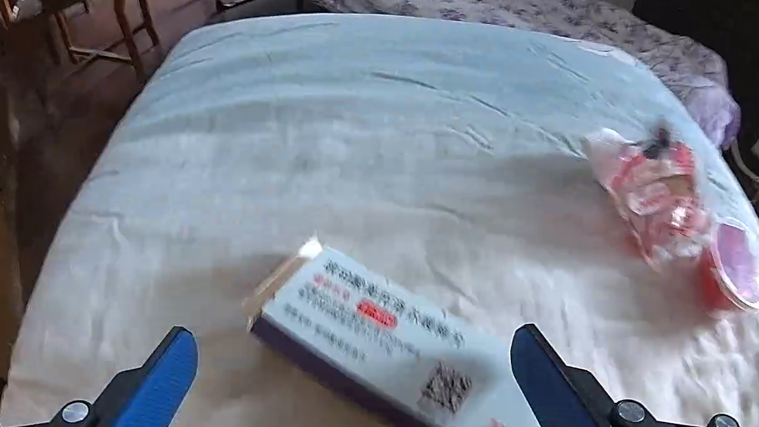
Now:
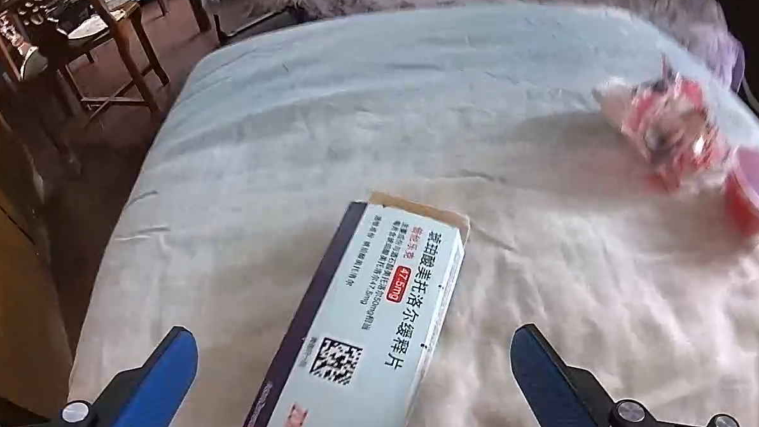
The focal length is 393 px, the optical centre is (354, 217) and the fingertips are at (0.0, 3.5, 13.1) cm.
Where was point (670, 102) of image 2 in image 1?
[658, 167]
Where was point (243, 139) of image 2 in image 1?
[214, 130]
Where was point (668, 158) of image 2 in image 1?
[647, 222]
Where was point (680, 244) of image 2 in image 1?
[642, 314]
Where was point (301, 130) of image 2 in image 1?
[272, 131]
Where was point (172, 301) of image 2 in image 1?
[118, 296]
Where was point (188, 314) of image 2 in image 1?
[132, 314]
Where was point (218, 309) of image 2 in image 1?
[163, 313]
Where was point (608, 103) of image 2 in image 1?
[595, 156]
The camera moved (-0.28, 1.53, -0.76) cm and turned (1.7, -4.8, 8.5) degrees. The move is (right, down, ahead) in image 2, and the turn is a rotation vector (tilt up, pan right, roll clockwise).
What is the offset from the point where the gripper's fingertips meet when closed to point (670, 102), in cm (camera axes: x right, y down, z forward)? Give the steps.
Match in image 1: (658, 167)
Lens distortion: too large to triangulate
Estimated depth ≈ 14.7 cm
Right of the camera ≈ 16.4 cm
Down from the camera ≈ -6.0 cm
From the fingertips = (right, down, depth) - fingertips = (16.4, -6.0, 14.7) - (0.0, 3.5, 13.1) = (16.4, -9.5, 1.6) cm
If I closed now, would that point be between the fingertips? no
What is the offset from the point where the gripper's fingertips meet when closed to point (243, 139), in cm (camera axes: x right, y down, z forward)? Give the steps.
Match in image 1: (214, 130)
Lens distortion: small
Without the rotation = (214, 130) rotated by (-1.7, 4.8, -8.5) degrees = (241, 163)
Disparity in y = 163 - 139 = 24 px
Pixels from centre = 163 - 217 = -54 px
Depth = (focal length · move down - pixels from centre · move ahead) / disparity = (393 · 1.53 - (-54) · (-0.76)) / 24 = (601.29 - 41.04) / 24 = 560.25 / 24 = 23.3 cm
Right of the camera ≈ -6.8 cm
Down from the camera ≈ -4.8 cm
From the fingertips = (right, down, depth) - fingertips = (-6.8, -4.8, 23.3) - (0.0, 3.5, 13.1) = (-6.8, -8.3, 10.2) cm
If I closed now, would that point be between the fingertips? no
